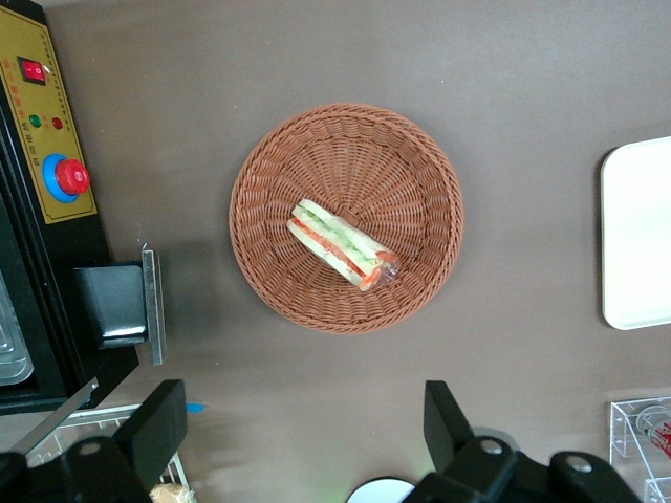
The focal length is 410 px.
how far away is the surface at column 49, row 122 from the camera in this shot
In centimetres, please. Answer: 47.2 centimetres
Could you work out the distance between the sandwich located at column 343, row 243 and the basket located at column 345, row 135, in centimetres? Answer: 14.5 centimetres
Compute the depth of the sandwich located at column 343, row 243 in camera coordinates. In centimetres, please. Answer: 47.5 centimetres
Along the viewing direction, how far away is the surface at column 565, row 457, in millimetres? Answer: 99 millimetres
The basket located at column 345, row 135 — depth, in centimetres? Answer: 51.8 centimetres
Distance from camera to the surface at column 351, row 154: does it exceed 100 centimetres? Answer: No
